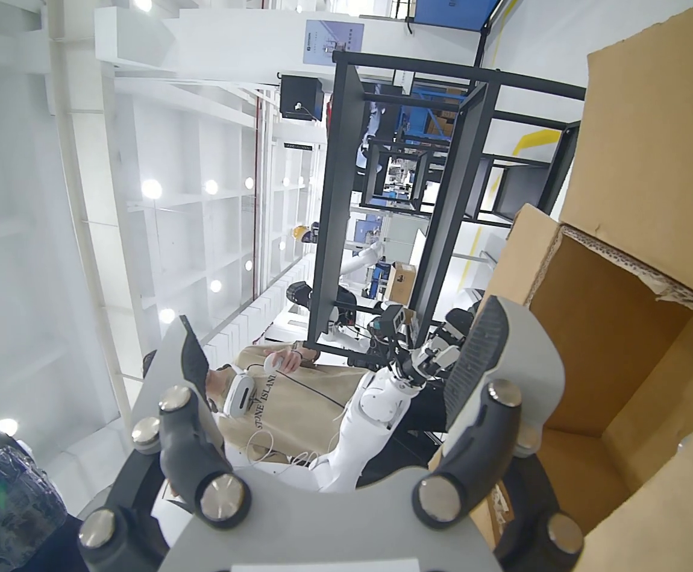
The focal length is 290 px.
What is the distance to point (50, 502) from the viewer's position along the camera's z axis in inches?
15.21

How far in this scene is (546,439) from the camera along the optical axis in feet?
1.005

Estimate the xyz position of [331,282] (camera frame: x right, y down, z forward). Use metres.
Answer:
(-0.054, 0.003, 0.959)

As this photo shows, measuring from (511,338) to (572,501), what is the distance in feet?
0.947

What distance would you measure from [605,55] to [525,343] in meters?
0.222

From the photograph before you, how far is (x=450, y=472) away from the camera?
6.1cm

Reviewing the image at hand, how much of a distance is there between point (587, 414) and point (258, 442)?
35.34 inches

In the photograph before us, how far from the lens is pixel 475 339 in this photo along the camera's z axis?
0.297 feet

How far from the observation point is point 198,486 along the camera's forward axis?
0.196 ft

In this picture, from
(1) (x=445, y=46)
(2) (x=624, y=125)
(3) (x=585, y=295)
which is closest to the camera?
(2) (x=624, y=125)

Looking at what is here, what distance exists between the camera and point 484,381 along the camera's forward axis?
7.3 cm

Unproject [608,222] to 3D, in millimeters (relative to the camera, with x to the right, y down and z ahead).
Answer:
(163, -39, 172)

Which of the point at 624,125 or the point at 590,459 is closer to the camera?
the point at 624,125

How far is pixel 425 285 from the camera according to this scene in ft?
2.961

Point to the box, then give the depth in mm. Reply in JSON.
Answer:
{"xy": [631, 360], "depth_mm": 276}

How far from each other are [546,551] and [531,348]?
45 mm

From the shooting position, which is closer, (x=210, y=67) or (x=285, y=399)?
(x=285, y=399)

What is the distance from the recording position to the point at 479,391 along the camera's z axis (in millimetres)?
72
